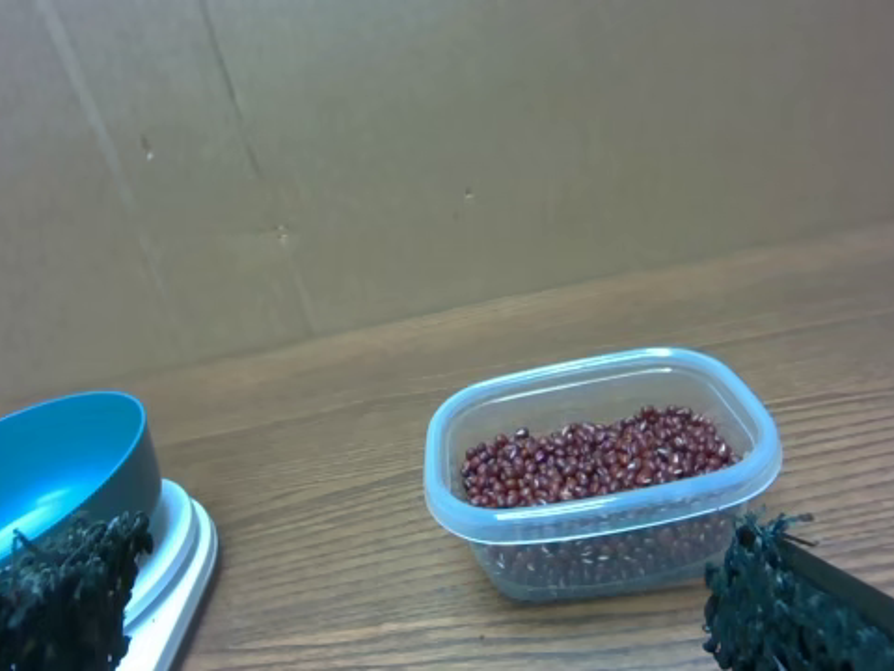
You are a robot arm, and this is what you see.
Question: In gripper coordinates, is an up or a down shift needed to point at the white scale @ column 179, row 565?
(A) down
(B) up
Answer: (A)

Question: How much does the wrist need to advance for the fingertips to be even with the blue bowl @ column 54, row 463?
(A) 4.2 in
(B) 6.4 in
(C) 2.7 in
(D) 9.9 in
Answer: (D)

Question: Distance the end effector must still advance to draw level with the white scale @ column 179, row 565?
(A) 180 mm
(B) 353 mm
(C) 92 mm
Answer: (A)

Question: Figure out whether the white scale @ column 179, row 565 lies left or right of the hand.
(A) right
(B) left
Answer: (B)

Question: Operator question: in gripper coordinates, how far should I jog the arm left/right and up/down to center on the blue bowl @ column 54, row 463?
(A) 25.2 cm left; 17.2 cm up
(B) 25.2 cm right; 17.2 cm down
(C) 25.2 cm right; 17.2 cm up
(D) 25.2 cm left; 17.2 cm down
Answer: (D)

